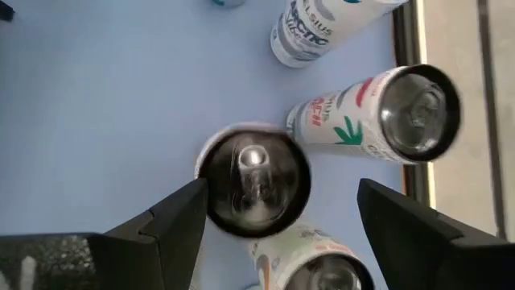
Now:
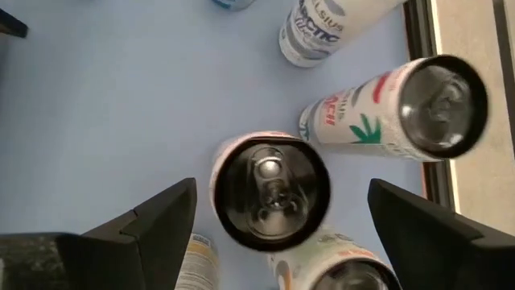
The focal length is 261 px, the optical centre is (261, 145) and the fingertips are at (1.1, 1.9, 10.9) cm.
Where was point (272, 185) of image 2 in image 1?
[254, 175]
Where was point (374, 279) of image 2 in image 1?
[349, 273]
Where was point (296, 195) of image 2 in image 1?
[278, 186]
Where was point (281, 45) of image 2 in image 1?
[272, 45]
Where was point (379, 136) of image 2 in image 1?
[360, 138]
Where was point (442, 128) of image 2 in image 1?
[418, 133]
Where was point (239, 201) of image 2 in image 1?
[222, 190]
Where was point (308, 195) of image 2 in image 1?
[289, 187]
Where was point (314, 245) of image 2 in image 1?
[293, 239]
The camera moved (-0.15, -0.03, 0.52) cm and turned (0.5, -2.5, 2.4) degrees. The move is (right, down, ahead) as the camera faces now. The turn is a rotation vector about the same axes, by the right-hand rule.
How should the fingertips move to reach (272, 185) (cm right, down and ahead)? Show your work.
In image 1: (254, 175)
Lens distortion: small
With the camera's turn undone = (254, 175) rotated by (-0.5, 2.5, -2.4) degrees = (267, 177)
Disparity in y = 177 - 185 = -8 px, too small to triangulate
Depth ≈ 11.7 cm
Right of the camera = (x - centre x) * depth / focal length = (272 - 261) * 11.7 / 261 = 0.5 cm
Down from the camera = (y - centre y) * depth / focal length = (185 - 145) * 11.7 / 261 = 1.8 cm
Offset = (right, down, depth) - fingertips = (0.5, 1.8, 11.7) - (1.1, 1.9, 10.9) = (-0.6, -0.1, 0.8) cm
Would the fingertips close on that exact spot? maybe
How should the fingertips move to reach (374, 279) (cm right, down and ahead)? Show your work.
In image 1: (349, 273)
Lens distortion: small
With the camera's turn undone = (349, 273) rotated by (-0.5, 2.5, -2.4) degrees = (368, 274)
Disparity in x = 368 - 374 = -6 px, too small to triangulate
Depth ≈ 12.0 cm
Right of the camera = (x - centre x) * depth / focal length = (374 - 261) * 12.0 / 261 = 5.2 cm
Down from the camera = (y - centre y) * depth / focal length = (279 - 145) * 12.0 / 261 = 6.2 cm
Offset = (right, down, depth) - fingertips = (5.2, 6.2, 12.0) - (1.1, 1.9, 10.9) = (4.1, 4.3, 1.1) cm
Would the fingertips close on that exact spot? no
